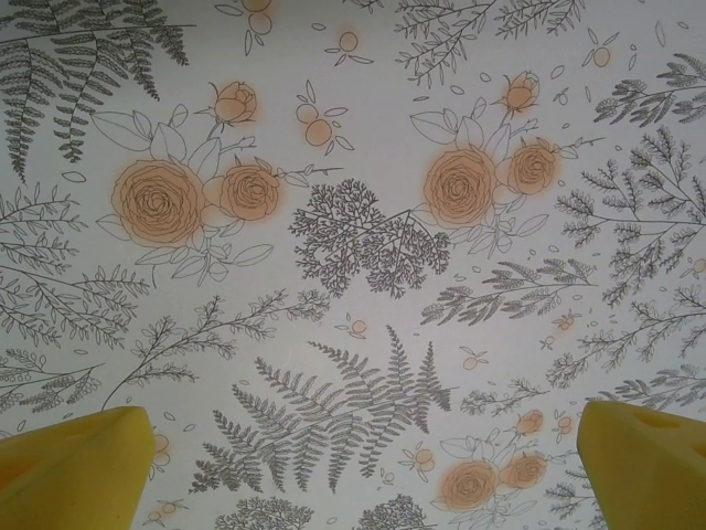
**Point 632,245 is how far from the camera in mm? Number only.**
253

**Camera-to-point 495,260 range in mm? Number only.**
238

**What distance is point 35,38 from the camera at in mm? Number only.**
171

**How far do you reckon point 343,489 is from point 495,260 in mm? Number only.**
165

